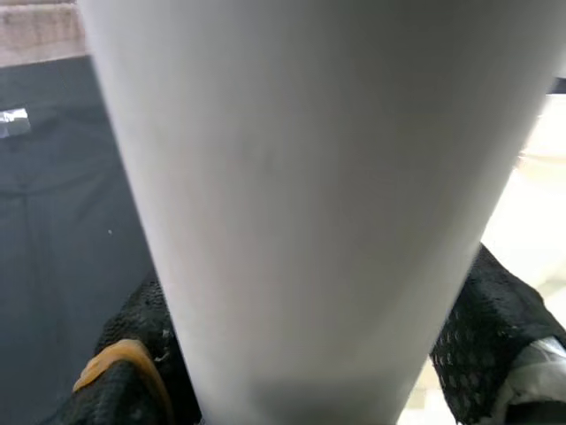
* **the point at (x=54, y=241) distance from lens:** 8.9 in
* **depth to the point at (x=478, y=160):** 1.8 in
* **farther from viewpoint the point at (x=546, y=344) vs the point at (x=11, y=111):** The point at (x=11, y=111)
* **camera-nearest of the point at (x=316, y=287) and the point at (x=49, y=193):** The point at (x=316, y=287)
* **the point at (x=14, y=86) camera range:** 16.4 in
